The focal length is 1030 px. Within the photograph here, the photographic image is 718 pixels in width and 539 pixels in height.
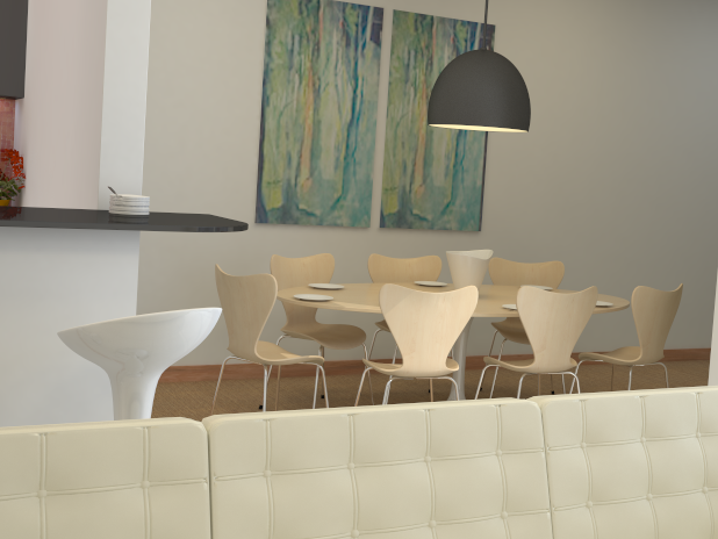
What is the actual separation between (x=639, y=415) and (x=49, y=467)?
1.36 meters

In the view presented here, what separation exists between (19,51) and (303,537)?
4.42 metres

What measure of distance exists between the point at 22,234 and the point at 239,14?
371 cm

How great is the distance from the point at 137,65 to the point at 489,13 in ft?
13.2

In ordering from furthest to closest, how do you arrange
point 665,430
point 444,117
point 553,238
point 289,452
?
point 553,238 > point 444,117 > point 665,430 > point 289,452

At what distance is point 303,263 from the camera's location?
623cm

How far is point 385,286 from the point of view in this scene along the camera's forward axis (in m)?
4.85

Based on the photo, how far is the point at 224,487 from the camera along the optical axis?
202 cm

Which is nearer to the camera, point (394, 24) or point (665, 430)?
point (665, 430)

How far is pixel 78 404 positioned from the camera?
3337mm

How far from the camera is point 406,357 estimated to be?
195 inches

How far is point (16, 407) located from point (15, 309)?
0.30 meters

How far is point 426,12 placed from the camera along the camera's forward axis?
7.14 m

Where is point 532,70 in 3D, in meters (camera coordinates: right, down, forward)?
(1.29, -1.49, 7.55)

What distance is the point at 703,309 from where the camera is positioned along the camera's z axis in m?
8.54

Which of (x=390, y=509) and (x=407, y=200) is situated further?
(x=407, y=200)

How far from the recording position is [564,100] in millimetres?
7704

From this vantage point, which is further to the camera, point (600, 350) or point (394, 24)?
point (600, 350)

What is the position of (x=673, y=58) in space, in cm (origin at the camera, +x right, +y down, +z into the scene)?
(254, -171, 811)

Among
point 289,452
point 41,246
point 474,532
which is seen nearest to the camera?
point 289,452

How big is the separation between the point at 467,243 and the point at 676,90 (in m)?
2.29

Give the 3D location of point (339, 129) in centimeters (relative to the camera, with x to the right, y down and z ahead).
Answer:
(-13, -95, 694)

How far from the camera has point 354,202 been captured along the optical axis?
23.1 feet
